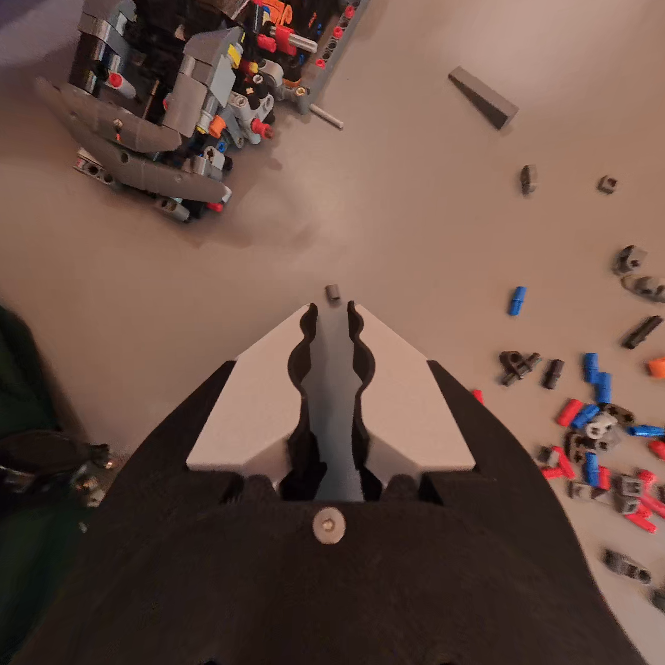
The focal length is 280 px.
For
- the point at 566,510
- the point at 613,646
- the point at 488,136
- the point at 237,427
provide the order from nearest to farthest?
the point at 613,646, the point at 237,427, the point at 566,510, the point at 488,136

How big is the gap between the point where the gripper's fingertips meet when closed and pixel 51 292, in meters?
0.170

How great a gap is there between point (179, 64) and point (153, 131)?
1.64 inches

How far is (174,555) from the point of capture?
0.149 ft

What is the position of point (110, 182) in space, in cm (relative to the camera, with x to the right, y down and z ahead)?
(-12.7, -8.6, 16.0)

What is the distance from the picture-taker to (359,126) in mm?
173

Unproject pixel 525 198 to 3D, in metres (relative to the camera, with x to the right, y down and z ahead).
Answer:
(0.113, -0.078, 0.163)

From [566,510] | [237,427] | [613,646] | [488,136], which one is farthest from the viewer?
[488,136]

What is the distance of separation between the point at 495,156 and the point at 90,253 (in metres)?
0.251

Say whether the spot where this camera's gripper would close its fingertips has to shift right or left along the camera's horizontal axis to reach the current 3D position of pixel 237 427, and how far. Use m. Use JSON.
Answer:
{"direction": "left", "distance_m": 0.025}

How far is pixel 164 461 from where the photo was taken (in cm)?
6.3

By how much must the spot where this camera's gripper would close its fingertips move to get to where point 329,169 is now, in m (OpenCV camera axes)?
(-0.002, -0.084, 0.018)

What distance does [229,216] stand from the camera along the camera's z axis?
16.9 cm

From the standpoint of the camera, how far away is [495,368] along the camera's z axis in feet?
0.498

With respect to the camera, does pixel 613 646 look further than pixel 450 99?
No

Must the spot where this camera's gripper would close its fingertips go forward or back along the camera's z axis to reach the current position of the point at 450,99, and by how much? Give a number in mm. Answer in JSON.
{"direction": "forward", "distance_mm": 20}

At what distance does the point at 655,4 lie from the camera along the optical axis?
0.174 metres

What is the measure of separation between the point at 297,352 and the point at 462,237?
0.125 metres

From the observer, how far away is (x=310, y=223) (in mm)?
167

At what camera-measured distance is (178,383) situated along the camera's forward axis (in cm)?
15.7

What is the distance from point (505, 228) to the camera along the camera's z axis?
0.529ft

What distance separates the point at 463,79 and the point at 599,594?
0.234 metres

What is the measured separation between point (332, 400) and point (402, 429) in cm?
8.5

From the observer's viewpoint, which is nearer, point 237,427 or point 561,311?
point 237,427

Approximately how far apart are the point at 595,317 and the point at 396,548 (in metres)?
0.176

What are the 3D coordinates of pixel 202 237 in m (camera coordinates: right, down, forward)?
(-0.078, -0.057, 0.168)

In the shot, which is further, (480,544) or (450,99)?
(450,99)
